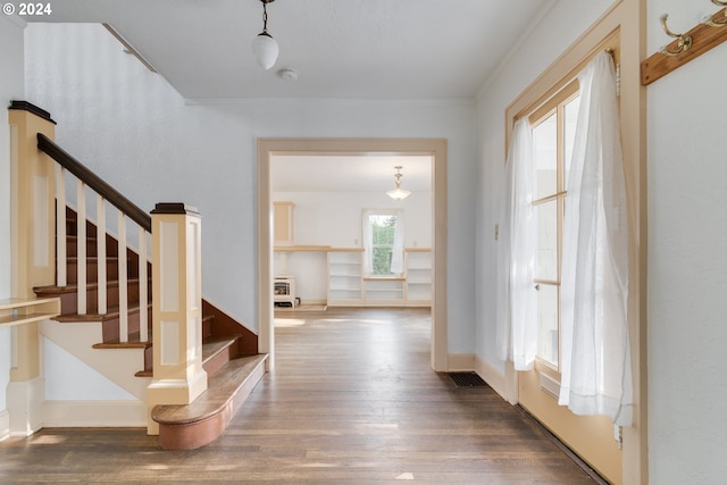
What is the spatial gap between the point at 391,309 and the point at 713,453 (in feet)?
19.7

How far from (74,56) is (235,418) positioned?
3.76 meters

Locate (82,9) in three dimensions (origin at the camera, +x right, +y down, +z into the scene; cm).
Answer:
(-167, -138, 204)

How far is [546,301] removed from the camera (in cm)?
219

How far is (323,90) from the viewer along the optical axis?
308cm

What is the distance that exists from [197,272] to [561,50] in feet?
8.35

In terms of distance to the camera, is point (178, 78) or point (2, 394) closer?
point (2, 394)

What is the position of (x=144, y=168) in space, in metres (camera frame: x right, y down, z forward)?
(-2.06, -0.70, 3.25)

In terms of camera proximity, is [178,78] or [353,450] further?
[178,78]

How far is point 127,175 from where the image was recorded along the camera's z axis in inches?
128

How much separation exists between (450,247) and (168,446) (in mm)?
2594

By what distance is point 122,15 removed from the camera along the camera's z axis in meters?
2.07

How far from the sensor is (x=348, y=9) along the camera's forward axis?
203cm

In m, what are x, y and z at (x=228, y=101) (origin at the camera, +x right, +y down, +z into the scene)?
(-1.26, -1.32, 3.22)

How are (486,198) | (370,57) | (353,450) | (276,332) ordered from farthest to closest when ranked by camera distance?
(276,332)
(486,198)
(370,57)
(353,450)

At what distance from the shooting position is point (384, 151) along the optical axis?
10.7ft

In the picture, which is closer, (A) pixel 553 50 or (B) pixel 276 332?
(A) pixel 553 50

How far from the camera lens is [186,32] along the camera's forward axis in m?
2.24

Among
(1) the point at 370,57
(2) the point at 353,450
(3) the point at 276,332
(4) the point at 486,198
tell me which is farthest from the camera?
(3) the point at 276,332

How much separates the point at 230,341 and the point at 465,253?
2.28 m

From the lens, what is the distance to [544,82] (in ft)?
6.89

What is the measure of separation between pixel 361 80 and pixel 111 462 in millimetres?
3058

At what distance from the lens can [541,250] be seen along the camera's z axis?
226 cm
